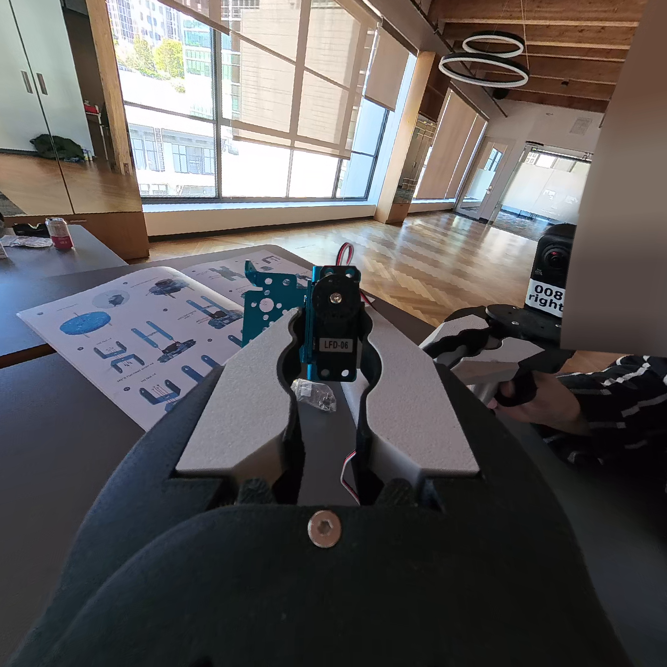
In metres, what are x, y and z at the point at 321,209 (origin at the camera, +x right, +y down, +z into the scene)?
(-0.201, -2.150, 4.844)

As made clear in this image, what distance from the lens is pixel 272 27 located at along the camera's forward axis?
314.6 centimetres

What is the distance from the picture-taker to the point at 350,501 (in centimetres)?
23.0

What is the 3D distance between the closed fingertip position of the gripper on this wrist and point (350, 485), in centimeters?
17.1

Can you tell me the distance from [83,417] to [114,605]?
274mm

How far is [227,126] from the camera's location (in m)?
3.30

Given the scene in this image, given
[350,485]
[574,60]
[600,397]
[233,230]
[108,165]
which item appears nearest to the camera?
[350,485]

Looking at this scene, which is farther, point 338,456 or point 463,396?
point 338,456

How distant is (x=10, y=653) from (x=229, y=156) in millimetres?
4276

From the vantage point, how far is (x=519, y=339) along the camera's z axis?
0.23 meters

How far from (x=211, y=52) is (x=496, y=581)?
13.820ft

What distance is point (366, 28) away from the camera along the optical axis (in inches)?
156.05

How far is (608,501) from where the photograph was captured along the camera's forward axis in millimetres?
280

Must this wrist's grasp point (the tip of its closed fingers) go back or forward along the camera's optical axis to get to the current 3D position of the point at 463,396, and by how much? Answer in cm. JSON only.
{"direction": "back", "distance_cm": 7.1}

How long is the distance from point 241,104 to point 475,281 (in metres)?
3.80

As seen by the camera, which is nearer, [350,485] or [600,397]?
[350,485]

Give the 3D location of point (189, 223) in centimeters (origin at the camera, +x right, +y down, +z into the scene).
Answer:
(-164.7, -125.4, 320.1)

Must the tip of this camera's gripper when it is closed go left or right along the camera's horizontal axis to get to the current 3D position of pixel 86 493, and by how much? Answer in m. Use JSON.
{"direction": "left", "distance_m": 0.174}

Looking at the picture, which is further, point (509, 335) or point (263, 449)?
point (509, 335)

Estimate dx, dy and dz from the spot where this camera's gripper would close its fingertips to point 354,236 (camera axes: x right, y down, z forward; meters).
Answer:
(0.369, -1.655, 4.677)

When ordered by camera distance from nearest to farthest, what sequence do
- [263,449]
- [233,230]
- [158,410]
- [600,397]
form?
[263,449]
[158,410]
[600,397]
[233,230]

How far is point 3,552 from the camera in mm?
166

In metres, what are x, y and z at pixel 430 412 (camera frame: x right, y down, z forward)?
(0.027, 0.022, 0.077)

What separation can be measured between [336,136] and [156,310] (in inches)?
209.11

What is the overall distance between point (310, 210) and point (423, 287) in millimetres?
2366

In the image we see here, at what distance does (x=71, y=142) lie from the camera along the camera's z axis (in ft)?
6.38

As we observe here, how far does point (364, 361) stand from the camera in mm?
110
